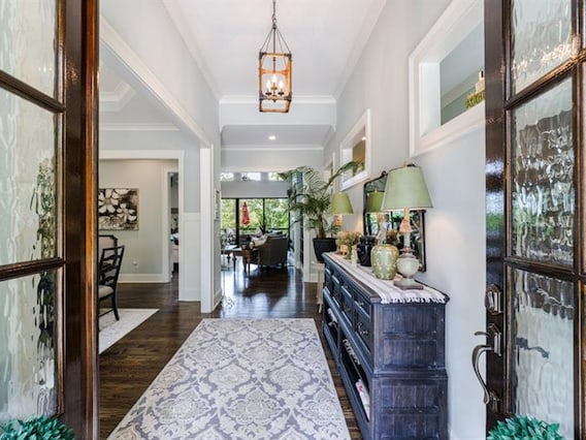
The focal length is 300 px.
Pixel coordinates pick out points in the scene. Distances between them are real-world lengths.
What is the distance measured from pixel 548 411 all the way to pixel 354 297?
56.1 inches

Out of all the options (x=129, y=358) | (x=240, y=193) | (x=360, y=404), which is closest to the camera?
(x=360, y=404)

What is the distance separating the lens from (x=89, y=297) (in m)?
0.90

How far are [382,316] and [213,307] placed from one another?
3335 mm

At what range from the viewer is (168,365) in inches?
110

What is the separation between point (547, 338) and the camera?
2.51 feet

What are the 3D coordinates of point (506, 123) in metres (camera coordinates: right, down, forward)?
(0.59, -0.27, 0.87)

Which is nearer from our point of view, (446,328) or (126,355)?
(446,328)

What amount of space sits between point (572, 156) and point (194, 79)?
12.4ft

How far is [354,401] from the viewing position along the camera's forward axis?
6.88 ft

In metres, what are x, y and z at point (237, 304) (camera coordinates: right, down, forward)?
(-0.89, 1.34, 4.82)

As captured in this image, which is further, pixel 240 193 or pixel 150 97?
pixel 240 193

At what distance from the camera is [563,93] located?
2.24ft

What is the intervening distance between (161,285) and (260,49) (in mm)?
4788

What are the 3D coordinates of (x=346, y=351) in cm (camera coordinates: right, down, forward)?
(44, 111, 259)

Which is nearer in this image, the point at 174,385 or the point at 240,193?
the point at 174,385

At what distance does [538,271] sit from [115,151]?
19.6 ft

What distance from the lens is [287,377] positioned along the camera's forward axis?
2.58m

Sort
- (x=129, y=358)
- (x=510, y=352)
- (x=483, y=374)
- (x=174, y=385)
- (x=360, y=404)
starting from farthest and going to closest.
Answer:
(x=129, y=358) > (x=174, y=385) > (x=360, y=404) > (x=483, y=374) > (x=510, y=352)

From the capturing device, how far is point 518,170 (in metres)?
0.84

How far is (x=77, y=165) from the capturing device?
2.82 ft

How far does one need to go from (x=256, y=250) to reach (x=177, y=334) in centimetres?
415

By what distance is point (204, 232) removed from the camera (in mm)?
4455
